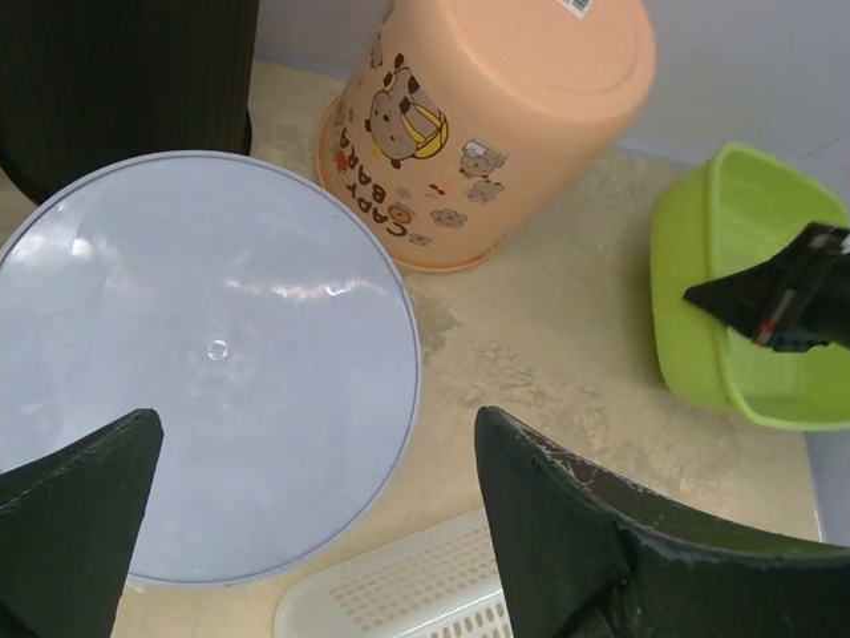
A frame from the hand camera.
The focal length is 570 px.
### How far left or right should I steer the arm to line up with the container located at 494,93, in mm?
106 mm right.

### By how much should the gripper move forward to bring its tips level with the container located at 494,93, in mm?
Roughly 291 mm.

